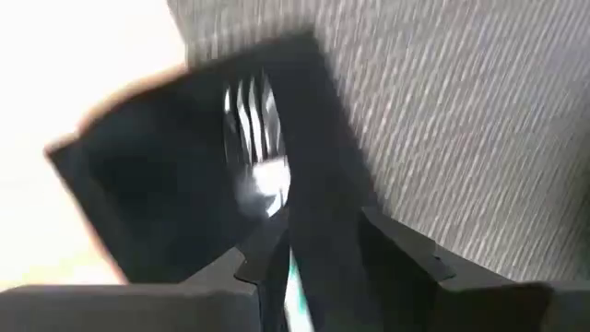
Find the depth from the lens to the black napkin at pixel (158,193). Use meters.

0.128

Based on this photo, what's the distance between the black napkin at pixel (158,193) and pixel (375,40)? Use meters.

0.123

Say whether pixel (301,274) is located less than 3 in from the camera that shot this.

no

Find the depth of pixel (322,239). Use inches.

5.7

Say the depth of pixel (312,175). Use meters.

0.144

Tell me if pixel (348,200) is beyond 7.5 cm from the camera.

yes

